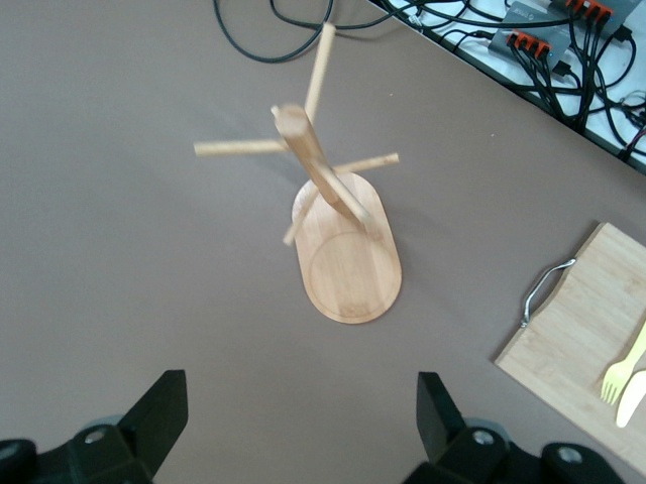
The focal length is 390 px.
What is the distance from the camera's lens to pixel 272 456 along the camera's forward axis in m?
0.55

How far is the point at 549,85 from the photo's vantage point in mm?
526

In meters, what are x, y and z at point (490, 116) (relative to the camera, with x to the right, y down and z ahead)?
(0.232, -0.184, 0.550)

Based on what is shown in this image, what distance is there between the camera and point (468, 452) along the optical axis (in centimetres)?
9.8

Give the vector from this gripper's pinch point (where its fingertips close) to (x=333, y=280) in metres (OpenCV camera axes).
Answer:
(0.021, -0.014, 0.387)

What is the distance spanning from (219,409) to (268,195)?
1.054 ft

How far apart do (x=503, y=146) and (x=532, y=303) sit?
0.22m

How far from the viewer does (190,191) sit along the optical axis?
59.1cm

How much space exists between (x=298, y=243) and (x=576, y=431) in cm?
44.9

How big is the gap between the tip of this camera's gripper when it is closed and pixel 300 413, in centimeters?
42.6

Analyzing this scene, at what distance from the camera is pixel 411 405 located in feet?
1.76

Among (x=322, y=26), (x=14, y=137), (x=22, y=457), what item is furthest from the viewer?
(x=14, y=137)

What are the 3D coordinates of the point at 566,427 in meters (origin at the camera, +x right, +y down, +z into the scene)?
(0.319, 0.240, 0.514)

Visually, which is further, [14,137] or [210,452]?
[14,137]

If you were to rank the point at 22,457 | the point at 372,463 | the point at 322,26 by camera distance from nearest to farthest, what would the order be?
1. the point at 22,457
2. the point at 372,463
3. the point at 322,26

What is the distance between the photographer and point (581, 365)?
1.646ft

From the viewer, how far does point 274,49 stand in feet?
1.94

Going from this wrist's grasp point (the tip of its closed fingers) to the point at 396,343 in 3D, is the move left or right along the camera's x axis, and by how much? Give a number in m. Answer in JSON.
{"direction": "right", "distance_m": 0.108}

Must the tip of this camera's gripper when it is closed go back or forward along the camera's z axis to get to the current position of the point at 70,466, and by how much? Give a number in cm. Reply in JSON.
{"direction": "back", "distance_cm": 6.8}

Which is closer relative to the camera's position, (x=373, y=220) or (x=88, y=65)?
(x=373, y=220)

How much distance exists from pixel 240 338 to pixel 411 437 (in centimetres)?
27.5

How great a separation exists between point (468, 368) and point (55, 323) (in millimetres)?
620

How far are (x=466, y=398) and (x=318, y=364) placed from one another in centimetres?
20.8

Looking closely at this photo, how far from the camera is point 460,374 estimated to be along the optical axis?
53.3 cm

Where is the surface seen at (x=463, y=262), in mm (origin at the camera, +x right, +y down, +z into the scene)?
(191, 23, 542)

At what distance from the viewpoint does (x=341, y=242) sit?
0.55m

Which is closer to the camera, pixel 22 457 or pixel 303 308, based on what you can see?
pixel 22 457
